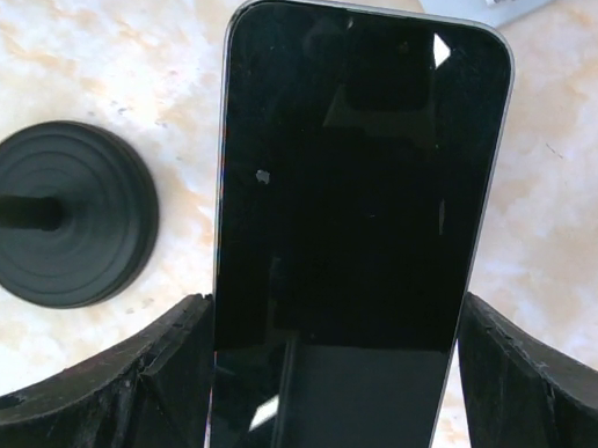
**Please identify which of the spot at pixel (194, 39) and the spot at pixel (253, 244) is nearest the camera.**
the spot at pixel (253, 244)

**Identify whichever of the spot at pixel (520, 97) and the black phone at (362, 189) lies farther from the camera.**
the spot at pixel (520, 97)

**What's the range from the camera to the spot at pixel (151, 4) in centimetres?**
31.7 centimetres

**Quick one: depth of the spot at pixel (269, 355) in centimetres?**
14.3 centimetres

**Need to know the nearer one: the spot at pixel (582, 261) or the spot at pixel (154, 391).**
the spot at pixel (154, 391)

**Give me the direct distance from the spot at pixel (154, 391) to the black phone at (362, 189). In centimetres, please.**
6.7 centimetres

